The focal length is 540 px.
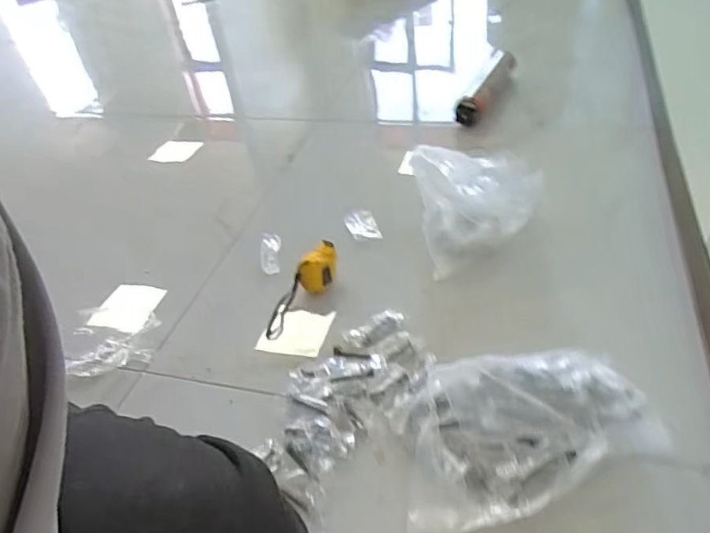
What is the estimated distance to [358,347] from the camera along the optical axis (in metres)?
0.794

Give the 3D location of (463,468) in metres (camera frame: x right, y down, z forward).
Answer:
(0.122, 0.227, 0.595)

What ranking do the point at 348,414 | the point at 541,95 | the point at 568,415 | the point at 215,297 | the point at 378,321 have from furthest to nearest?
the point at 541,95
the point at 215,297
the point at 378,321
the point at 348,414
the point at 568,415

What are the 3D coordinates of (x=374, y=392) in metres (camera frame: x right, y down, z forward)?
(0.026, 0.167, 0.708)

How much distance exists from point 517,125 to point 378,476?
3.081 feet

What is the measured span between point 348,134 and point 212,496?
116.7 centimetres

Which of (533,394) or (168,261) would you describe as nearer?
(533,394)

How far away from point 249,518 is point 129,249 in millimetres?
857

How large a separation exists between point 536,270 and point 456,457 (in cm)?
38.4

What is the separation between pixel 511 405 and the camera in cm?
63.0

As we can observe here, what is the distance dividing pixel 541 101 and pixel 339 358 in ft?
2.666

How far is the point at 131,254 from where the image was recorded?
1010 millimetres

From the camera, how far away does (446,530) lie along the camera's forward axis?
21.81 inches

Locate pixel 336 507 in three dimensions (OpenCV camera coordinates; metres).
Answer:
(-0.020, 0.268, 0.591)

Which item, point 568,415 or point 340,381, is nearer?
point 568,415

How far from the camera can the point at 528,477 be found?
0.567 metres

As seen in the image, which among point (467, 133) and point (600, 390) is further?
point (467, 133)

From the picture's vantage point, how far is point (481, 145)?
1.322 m

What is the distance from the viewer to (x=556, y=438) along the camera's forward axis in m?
0.602

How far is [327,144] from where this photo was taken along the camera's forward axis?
4.451 ft

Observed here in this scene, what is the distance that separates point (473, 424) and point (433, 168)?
495 millimetres

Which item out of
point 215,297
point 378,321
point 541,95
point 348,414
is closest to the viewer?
point 348,414

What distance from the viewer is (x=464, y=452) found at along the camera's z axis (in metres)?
0.612
